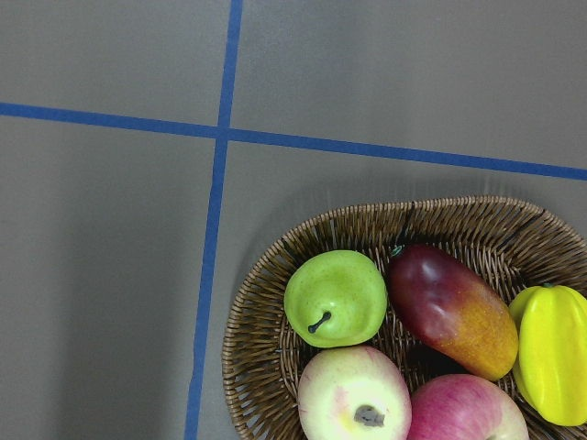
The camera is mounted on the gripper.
the spot at x=116, y=21 observed depth: 13.7 inches
lens-to-spot at x=103, y=61 distance: 13.6 inches
the spot at x=148, y=55 → the spot at x=103, y=61 length: 1.4 inches
camera-to-spot at x=260, y=359 distance: 12.9 inches
farther from lens, the spot at x=340, y=388 or the spot at x=148, y=55: The spot at x=148, y=55
